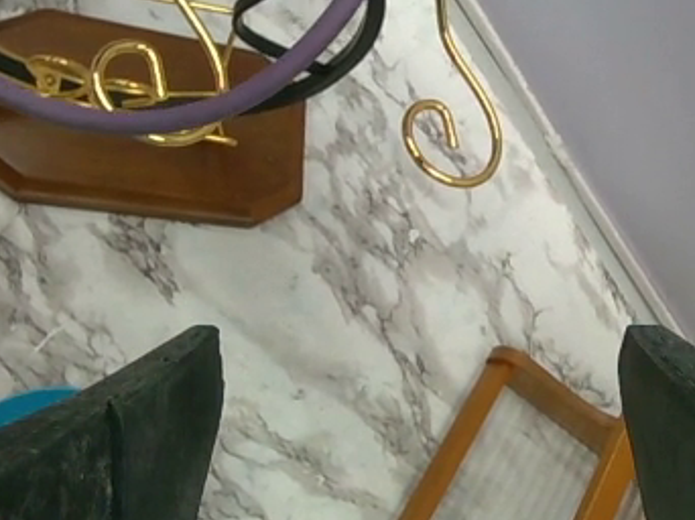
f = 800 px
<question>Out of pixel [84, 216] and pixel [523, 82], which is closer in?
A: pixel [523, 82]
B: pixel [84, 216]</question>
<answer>B</answer>
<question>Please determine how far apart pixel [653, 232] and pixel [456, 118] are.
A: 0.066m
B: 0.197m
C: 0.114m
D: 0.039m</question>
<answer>B</answer>
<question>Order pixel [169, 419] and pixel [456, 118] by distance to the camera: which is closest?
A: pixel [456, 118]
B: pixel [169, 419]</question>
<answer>B</answer>
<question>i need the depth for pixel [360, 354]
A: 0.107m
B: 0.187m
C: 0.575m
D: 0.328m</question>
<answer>C</answer>
